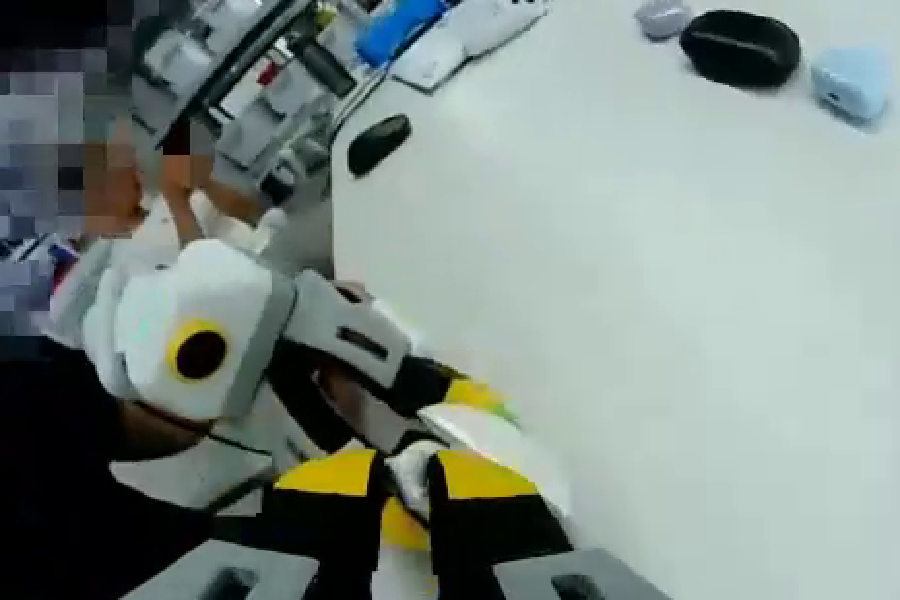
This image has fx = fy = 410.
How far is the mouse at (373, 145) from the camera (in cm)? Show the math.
True size ~ 8.9 cm
Edge pixels: (350, 163), (407, 120)
Size in the image = sqrt((407 - 350)**2 + (163 - 120)**2) = 71 px
Distance = focal length * true size / size in the image = 410 * 8.9 / 71 = 51.4 cm
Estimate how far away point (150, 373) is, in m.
0.132
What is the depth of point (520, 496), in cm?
7.9
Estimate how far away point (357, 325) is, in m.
0.169
